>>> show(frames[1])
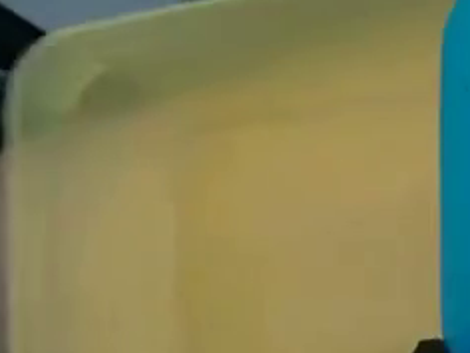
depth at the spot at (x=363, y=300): 217 millimetres.
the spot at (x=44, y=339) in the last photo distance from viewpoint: 236 millimetres.
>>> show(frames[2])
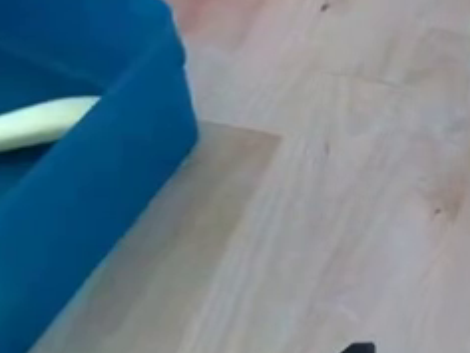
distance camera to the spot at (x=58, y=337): 286 millimetres.
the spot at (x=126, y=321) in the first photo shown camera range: 242 millimetres.
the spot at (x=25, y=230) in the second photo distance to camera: 256 millimetres.
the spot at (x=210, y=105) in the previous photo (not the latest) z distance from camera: 245 millimetres.
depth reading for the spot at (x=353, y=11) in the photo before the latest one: 213 millimetres.
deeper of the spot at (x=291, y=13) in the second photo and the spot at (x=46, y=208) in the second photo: The spot at (x=291, y=13) in the second photo.
